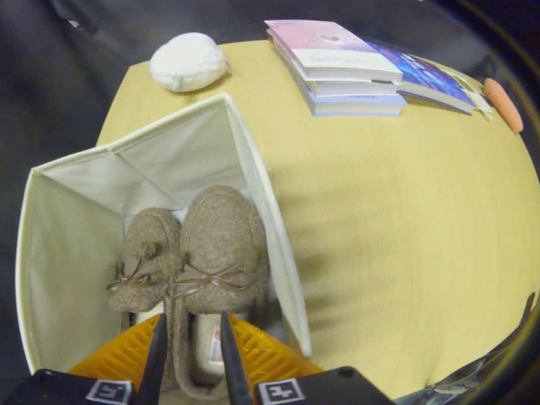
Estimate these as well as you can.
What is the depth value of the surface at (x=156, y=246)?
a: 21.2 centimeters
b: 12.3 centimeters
a
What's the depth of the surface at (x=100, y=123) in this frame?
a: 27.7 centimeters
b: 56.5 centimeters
b
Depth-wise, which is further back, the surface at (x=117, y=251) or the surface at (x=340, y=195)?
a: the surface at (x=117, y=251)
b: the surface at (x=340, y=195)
b
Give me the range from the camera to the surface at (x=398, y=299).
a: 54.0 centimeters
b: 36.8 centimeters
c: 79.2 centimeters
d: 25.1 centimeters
d
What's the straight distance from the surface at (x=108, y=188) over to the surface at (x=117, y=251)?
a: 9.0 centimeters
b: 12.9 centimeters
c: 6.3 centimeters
a
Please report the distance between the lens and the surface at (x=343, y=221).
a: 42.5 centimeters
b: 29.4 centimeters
b
